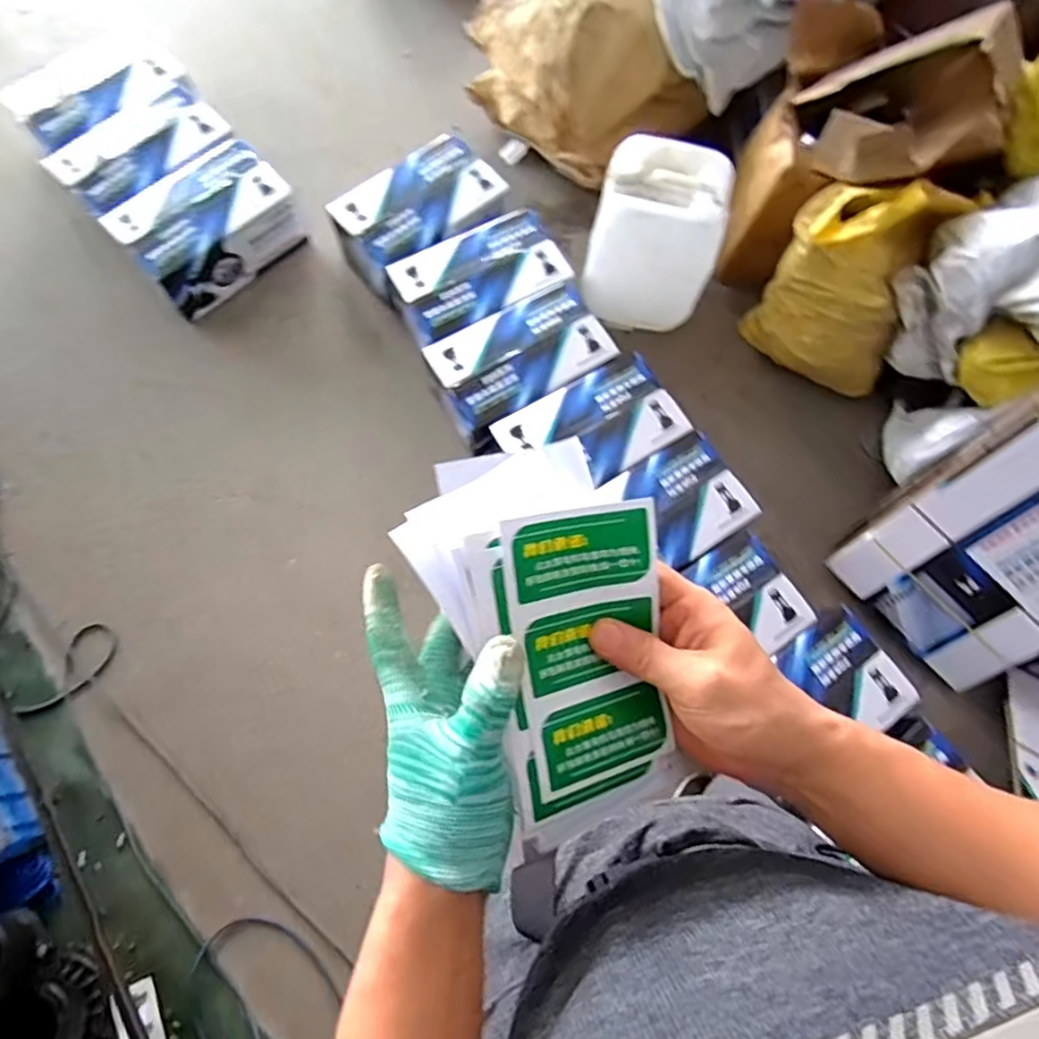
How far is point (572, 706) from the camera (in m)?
0.348
